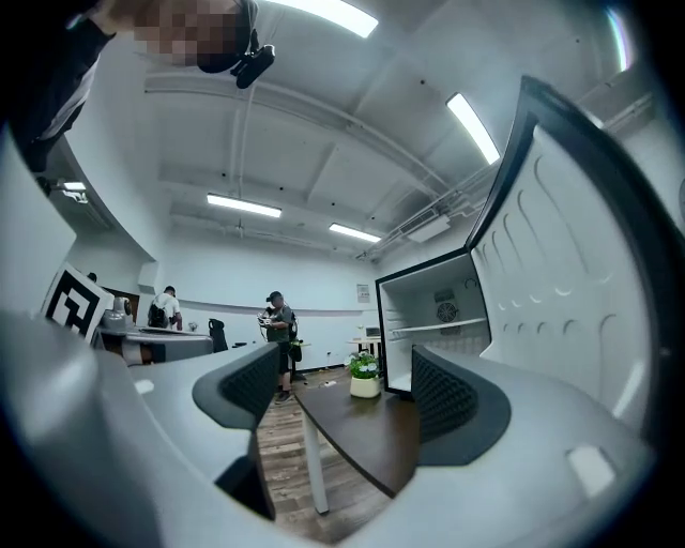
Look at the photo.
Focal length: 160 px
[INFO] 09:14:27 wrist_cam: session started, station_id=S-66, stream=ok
**Question:** Is the distance from the camera to the fridge at (428, 320) smaller than the distance from the camera to the spot at pixel (358, 119)?
**Answer:** yes

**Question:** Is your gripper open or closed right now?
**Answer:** My gripper is open, with a clear gap between its two jaws.

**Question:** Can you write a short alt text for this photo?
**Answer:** Fisheye view past two gripper jaws of a room with an open fridge, a dark table and a potted plant.

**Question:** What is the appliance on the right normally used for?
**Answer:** Keeping food and drinks cold

**Question:** What's the straight distance from the spot at pixel (250, 154) over to the spot at pixel (358, 119), in meters?
**Answer:** 1.67 meters

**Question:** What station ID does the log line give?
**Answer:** S-66

**Question:** Checking: how far is the spot at pixel (244, 282) from the fridge at (428, 320), in meters?
**Answer:** 3.53 meters

